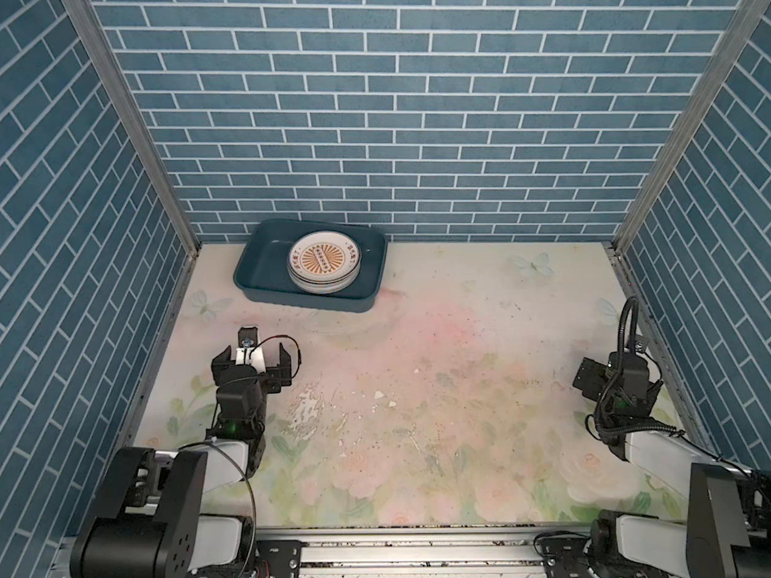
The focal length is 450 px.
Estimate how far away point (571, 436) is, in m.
0.905
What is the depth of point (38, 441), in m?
0.724
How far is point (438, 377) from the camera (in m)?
0.988
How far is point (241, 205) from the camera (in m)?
1.194
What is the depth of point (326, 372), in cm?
99.5
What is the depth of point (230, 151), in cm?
106.1
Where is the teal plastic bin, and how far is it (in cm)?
(263, 280), 116.3 cm
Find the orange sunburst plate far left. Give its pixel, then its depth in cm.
(321, 262), 113.0 cm
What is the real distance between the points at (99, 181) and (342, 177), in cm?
51.6
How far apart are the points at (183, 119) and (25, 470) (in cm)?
72.9
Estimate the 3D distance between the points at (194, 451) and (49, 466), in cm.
41.1
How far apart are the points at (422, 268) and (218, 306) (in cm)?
52.8
